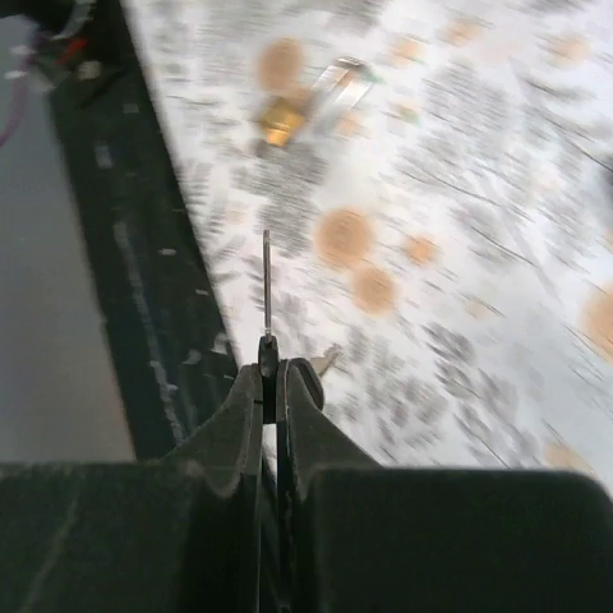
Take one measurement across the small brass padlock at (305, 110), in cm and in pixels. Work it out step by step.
True size: about 8.3 cm
Edges: (263, 136), (368, 73)
Size in the image = sqrt((368 - 263)^2 + (136 - 73)^2) = 122 px
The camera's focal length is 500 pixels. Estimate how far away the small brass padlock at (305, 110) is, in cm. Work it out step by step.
Distance from the camera = focal length * true size / size in the image = 500 * 8.3 / 122 = 34.0 cm
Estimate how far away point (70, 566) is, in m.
0.030
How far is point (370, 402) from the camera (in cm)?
31.6
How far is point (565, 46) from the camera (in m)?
0.270
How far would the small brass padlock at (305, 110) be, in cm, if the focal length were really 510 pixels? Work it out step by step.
Distance from the camera = focal length * true size / size in the image = 510 * 8.3 / 122 = 34.7 cm
